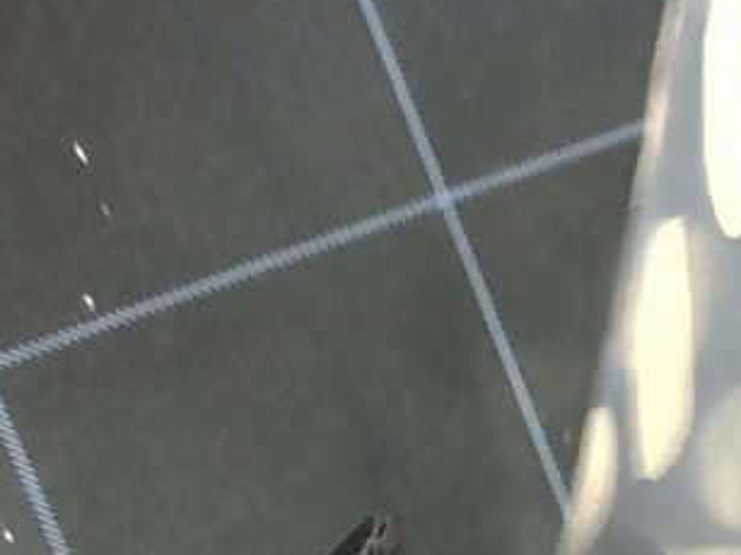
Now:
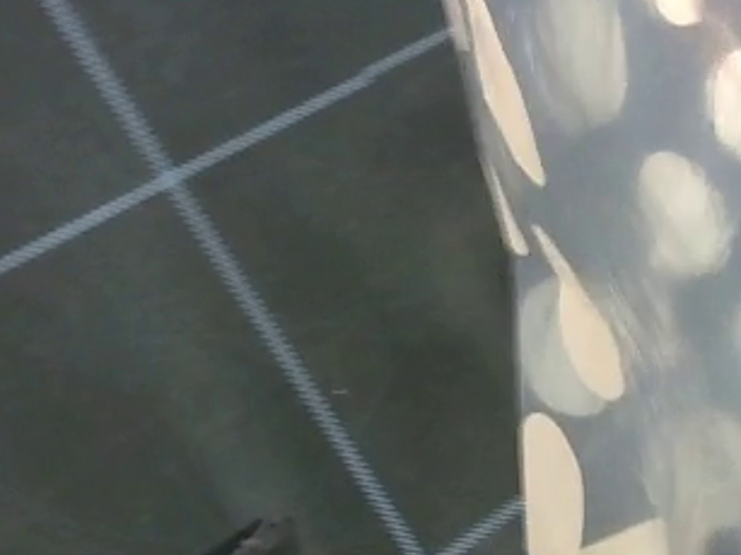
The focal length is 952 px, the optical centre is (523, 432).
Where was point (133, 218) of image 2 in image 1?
[404, 232]
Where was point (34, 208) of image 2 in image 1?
[315, 209]
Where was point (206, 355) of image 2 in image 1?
[446, 378]
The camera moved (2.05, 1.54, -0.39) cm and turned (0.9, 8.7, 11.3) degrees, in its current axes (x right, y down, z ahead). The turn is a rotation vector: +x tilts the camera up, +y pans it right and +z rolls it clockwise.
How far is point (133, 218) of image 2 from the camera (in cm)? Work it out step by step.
Match in image 1: (404, 232)
Lens distortion: small
Without the rotation = (404, 232) rotated by (-0.9, -8.7, -11.3) degrees = (218, 283)
Disparity in x = 218 − 133 = 85 px
Pixels from centre = 218 − 523 = -305 px
Depth = (focal length × move right − pixels from centre × move ahead) / disparity = (952 × 2.05 − (-305) × (-0.39)) / 85 = (1951.6 − 118.95) / 85 = 1832.65 / 85 = 21.6 cm
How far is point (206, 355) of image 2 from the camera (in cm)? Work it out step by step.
Match in image 1: (446, 378)
Lens distortion: small
Without the rotation = (446, 378) rotated by (-0.9, -8.7, -11.3) degrees = (291, 423)
Disparity in x = 291 − 206 = 85 px
Pixels from centre = 291 − 523 = -232 px
Depth = (focal length × move right − pixels from centre × move ahead) / disparity = (952 × 2.05 − (-232) × (-0.39)) / 85 = (1951.6 − 90.48) / 85 = 1861.12 / 85 = 21.9 cm
